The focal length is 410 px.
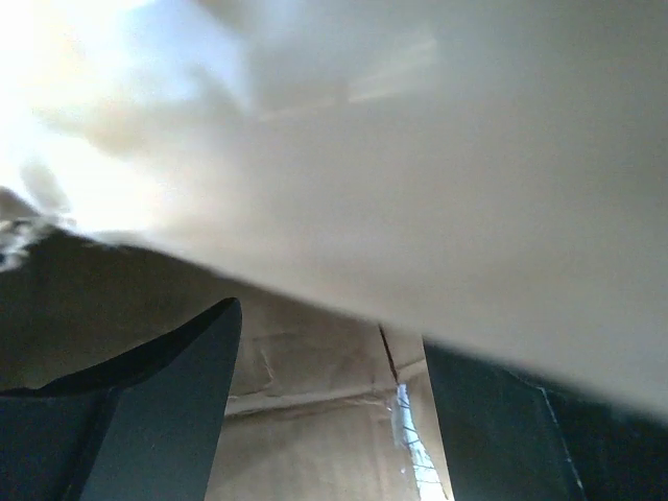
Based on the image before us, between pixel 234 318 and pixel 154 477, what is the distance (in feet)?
0.21

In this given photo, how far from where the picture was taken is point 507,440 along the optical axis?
0.252ft

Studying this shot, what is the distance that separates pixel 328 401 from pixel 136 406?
0.10m

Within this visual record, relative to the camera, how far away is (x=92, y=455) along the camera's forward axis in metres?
0.06

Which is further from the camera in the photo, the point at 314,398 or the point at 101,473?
the point at 314,398

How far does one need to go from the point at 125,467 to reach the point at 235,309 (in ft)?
0.24

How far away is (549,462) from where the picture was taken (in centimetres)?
6.2

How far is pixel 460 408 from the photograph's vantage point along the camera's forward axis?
0.10 meters

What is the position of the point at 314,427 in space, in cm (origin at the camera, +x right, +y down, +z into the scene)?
(-0.8, 6.7, 15.8)

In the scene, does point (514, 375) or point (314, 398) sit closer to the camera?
point (514, 375)

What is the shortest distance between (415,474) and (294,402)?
62mm

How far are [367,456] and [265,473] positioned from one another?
4.3 cm

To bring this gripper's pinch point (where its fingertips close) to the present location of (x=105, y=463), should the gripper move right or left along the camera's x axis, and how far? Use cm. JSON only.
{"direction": "left", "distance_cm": 3.5}

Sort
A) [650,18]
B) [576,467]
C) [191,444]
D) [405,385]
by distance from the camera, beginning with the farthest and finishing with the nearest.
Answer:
[405,385]
[650,18]
[191,444]
[576,467]

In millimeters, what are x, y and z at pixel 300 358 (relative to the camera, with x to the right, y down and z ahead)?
(-14, 42, 168)

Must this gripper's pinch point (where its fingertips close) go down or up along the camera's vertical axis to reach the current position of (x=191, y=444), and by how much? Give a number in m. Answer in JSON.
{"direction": "down", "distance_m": 0.027}

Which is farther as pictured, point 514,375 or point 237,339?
point 237,339

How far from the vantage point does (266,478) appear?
0.14m

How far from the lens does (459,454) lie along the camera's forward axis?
106 millimetres

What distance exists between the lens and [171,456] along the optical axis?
88 mm

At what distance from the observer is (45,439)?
0.05 meters

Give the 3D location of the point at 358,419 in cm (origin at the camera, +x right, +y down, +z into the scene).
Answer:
(1.0, 6.7, 16.8)

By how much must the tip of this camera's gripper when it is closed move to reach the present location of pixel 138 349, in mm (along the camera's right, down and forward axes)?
(-45, 3, -53)

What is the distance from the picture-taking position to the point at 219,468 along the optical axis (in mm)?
136

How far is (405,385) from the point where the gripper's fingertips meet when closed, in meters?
0.06

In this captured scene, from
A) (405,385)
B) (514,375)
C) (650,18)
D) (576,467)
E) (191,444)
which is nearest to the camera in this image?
(576,467)
